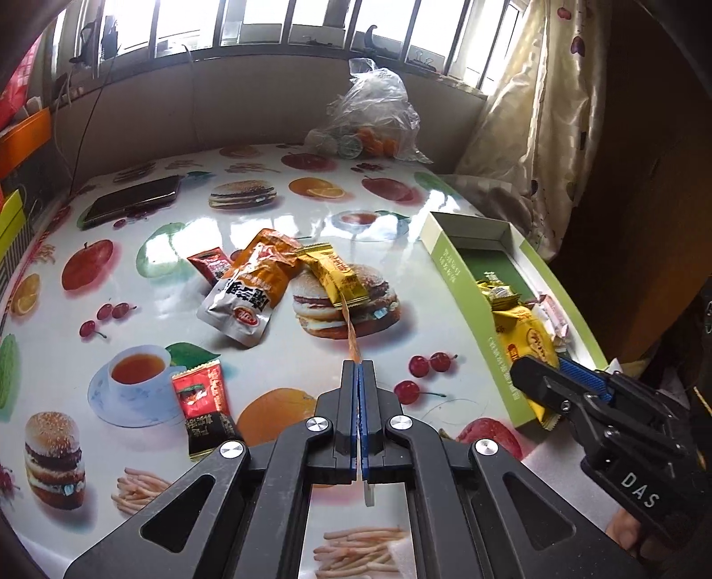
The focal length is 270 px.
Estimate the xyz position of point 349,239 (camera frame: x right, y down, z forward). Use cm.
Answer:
(-0.5, -6.6, 29.7)

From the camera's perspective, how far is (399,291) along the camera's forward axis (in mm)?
257

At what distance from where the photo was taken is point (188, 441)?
13.4cm

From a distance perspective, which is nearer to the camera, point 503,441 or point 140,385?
point 140,385

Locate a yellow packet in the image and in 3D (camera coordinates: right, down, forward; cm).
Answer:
(337, 275), at (-1.3, -1.9, 22.8)

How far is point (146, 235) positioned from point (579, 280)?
1134 millimetres

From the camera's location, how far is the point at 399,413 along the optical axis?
0.088 meters

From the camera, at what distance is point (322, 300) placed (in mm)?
233

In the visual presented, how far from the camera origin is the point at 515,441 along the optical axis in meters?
0.172

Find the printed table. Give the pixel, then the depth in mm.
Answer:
[134, 275], 206 mm

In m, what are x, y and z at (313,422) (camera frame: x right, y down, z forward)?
(-0.013, 0.039, 0.080)

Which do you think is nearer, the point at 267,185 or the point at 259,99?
the point at 267,185

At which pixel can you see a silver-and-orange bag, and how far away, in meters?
(249, 294), 0.206 meters

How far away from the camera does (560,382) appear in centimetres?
9.9

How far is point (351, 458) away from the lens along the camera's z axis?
7.0 centimetres

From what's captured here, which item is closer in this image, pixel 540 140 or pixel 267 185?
pixel 267 185

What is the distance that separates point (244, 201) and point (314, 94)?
343mm

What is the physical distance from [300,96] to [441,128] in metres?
0.395

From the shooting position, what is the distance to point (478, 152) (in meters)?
0.643

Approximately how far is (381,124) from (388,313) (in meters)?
0.375
